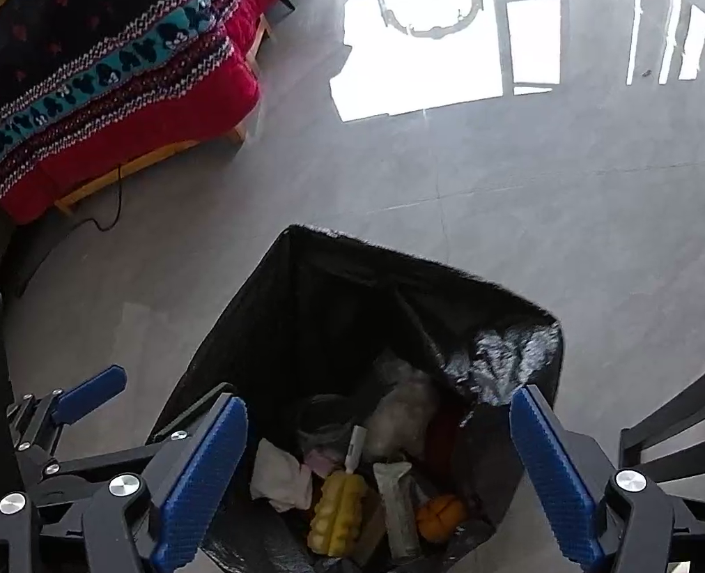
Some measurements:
Estimate the real-world distance between the yellow ridged toy at (338, 510) and the point at (32, 212). In centimeters, please.
Roughly 113.4 cm
What's the length of the vector from the point at (119, 148) to the point at (98, 113) (centimeters)?
Roughly 11.3 cm
Point to the orange ball, then give the depth in centimeters.
(440, 514), 43.1 cm
distance from the point at (410, 412) to the point at (698, 553) (centimeters)?
Roughly 44.4 cm
